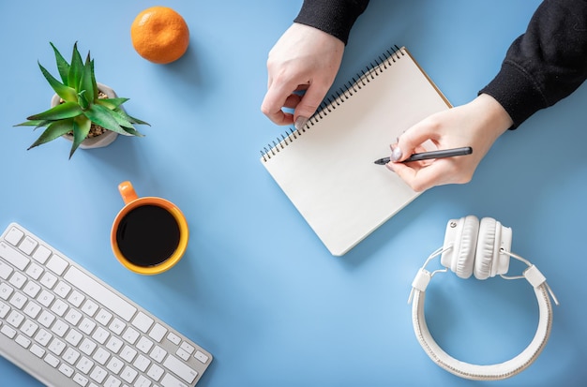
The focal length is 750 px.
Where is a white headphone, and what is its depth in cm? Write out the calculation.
Location: (483, 264)
Opposite edges: (468, 215), (494, 379)
Apparent span = √((494 − 468)² + (379 − 215)²) = 166 px
Real span ≈ 19.0 cm
Distance = focal length × real span / apparent span = 750 × 19.0 / 166 = 85.8 cm
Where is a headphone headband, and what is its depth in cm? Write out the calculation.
Location: (475, 368)
Opposite edges: (412, 318), (550, 329)
Apparent span = √((550 − 412)² + (329 − 318)²) = 138 px
Real span ≈ 16.1 cm
Distance = focal length × real span / apparent span = 750 × 16.1 / 138 = 87.5 cm
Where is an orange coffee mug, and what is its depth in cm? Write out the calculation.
Location: (148, 232)
Opposite edges: (126, 182), (164, 271)
Apparent span = √((164 − 126)² + (271 − 182)²) = 97 px
Real span ≈ 11.2 cm
Distance = focal length × real span / apparent span = 750 × 11.2 / 97 = 86.6 cm
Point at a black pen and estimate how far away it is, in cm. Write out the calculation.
Location: (431, 155)
Opposite edges: (375, 162), (472, 150)
Apparent span = √((472 − 375)² + (162 − 150)²) = 98 px
Real span ≈ 10.6 cm
Distance = focal length × real span / apparent span = 750 × 10.6 / 98 = 81.1 cm
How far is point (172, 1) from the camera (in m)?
0.917
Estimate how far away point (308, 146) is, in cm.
90.0
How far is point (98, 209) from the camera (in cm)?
91.8
